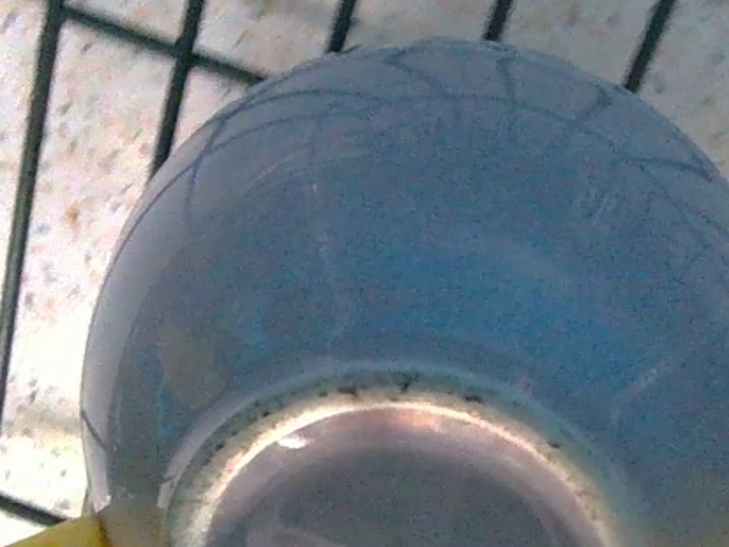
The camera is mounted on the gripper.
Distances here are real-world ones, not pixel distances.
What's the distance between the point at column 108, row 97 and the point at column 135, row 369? 9.8 cm.
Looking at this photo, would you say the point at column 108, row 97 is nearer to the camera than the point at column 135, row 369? Nope.
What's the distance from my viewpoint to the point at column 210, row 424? 7.1 cm.
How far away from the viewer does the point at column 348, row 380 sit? 6.6 cm.
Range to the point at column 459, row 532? 7.0 cm.
